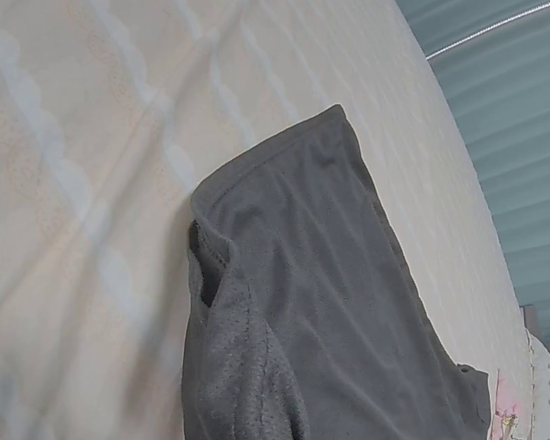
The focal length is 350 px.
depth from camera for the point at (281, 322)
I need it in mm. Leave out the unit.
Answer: 224
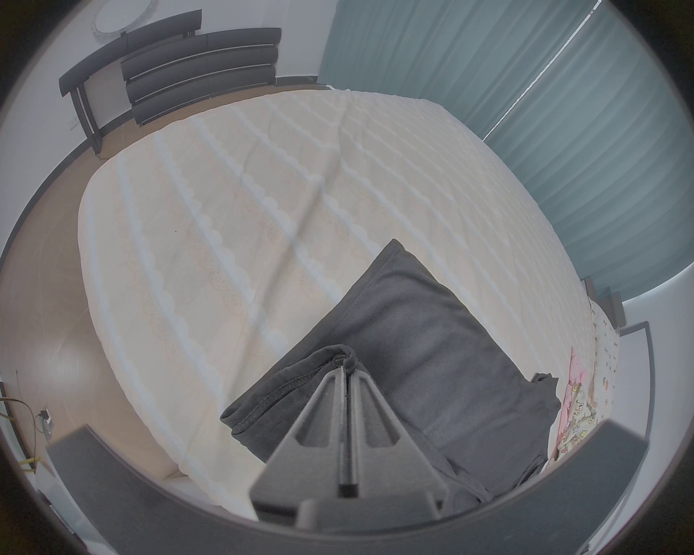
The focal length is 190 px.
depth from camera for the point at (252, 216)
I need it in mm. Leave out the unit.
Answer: 198
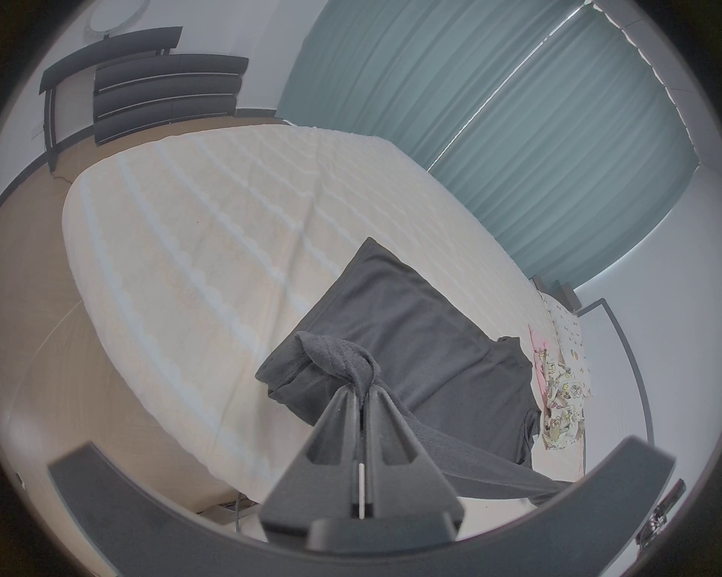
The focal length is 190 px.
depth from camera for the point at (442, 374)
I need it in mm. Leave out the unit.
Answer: 261
